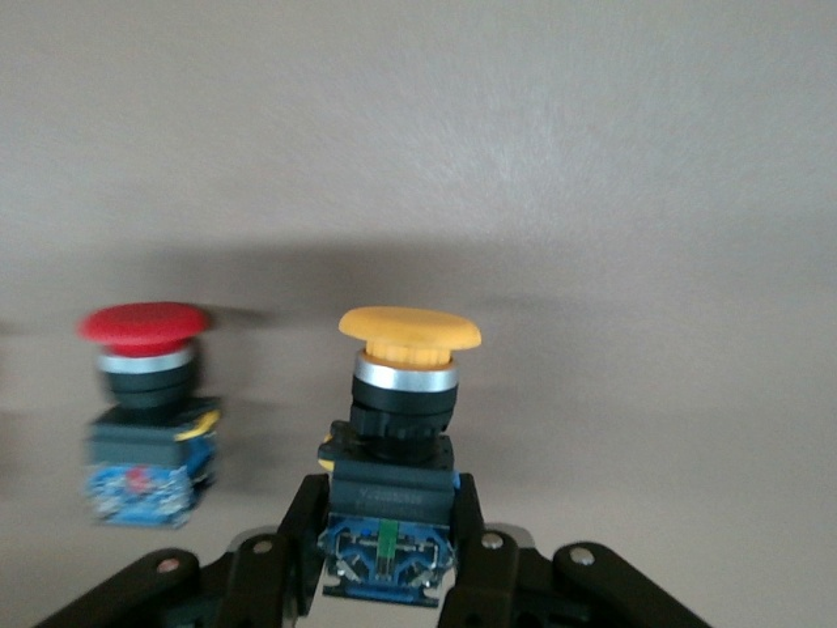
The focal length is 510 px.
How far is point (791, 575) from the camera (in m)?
0.222
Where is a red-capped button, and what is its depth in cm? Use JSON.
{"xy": [137, 330], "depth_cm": 17.1}
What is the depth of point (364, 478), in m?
0.135
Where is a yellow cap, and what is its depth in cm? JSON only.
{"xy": [413, 339], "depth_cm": 13.5}
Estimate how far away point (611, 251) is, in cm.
19.3
